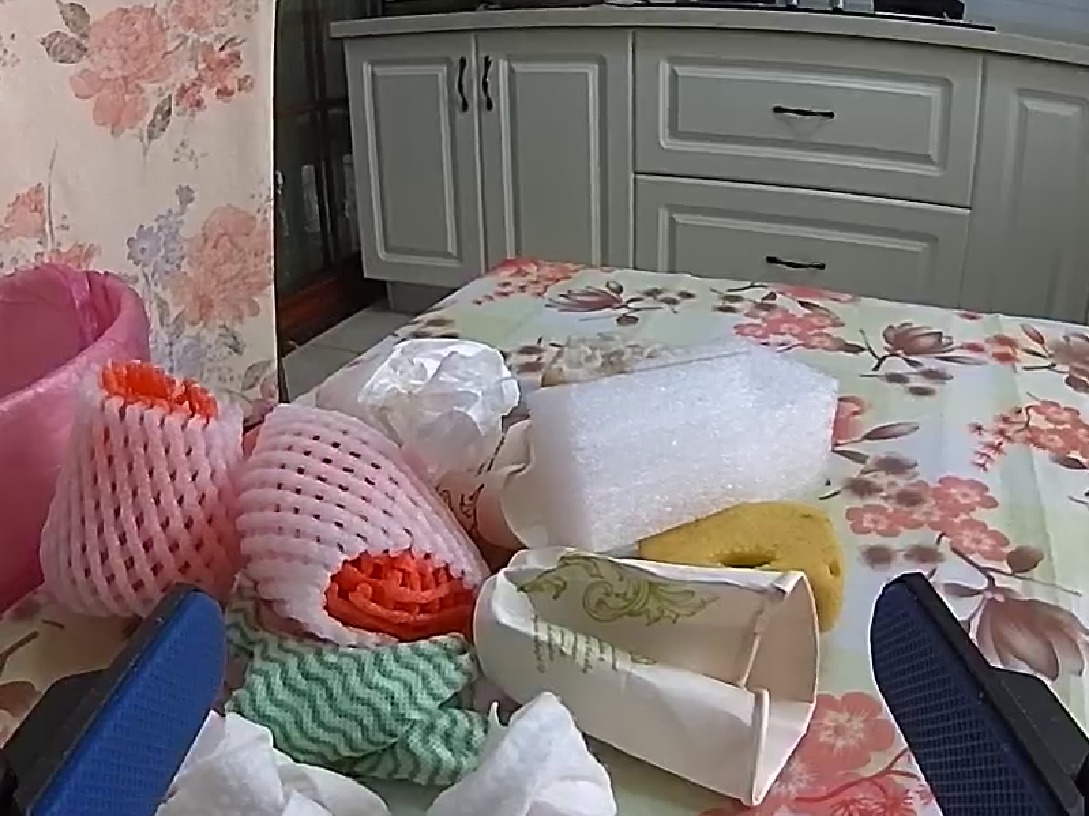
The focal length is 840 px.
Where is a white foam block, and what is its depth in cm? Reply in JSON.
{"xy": [649, 451], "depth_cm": 25.9}
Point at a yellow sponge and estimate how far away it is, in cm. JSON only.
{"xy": [754, 537], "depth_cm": 26.6}
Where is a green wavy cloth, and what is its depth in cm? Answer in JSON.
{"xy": [360, 710], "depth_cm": 21.0}
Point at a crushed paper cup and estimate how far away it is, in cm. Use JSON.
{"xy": [686, 666], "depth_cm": 23.6}
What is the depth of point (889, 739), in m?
0.219
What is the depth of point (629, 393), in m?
0.260
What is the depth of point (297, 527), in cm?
22.5
